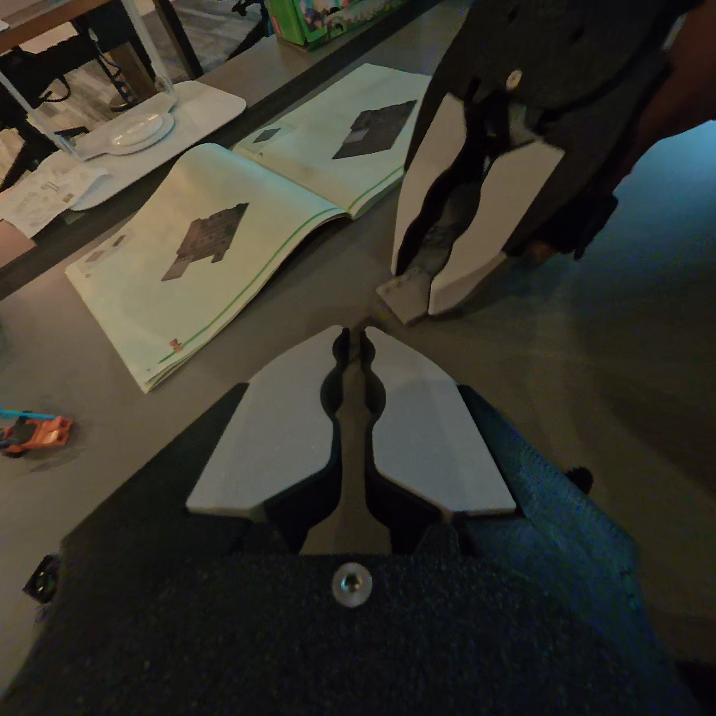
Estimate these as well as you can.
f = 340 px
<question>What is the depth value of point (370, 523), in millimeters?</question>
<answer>159 millimeters</answer>
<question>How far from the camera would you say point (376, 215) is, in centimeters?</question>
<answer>26.0 centimeters</answer>
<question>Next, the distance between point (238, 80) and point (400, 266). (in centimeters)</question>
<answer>41.7 centimeters</answer>
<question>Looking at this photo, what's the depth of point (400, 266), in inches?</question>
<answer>8.1 inches</answer>
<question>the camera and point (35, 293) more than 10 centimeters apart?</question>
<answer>Yes</answer>
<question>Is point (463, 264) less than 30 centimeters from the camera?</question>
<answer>Yes</answer>
